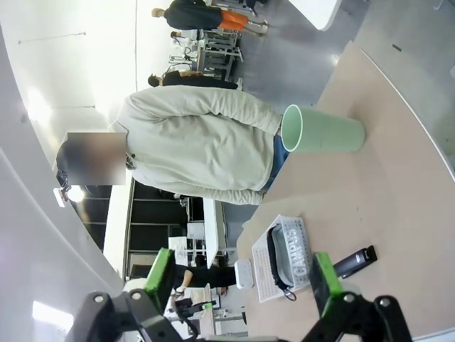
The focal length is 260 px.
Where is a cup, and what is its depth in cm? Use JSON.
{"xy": [310, 130], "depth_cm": 42.7}
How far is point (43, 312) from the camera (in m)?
1.75
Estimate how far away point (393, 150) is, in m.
0.39
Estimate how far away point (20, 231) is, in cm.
163.1
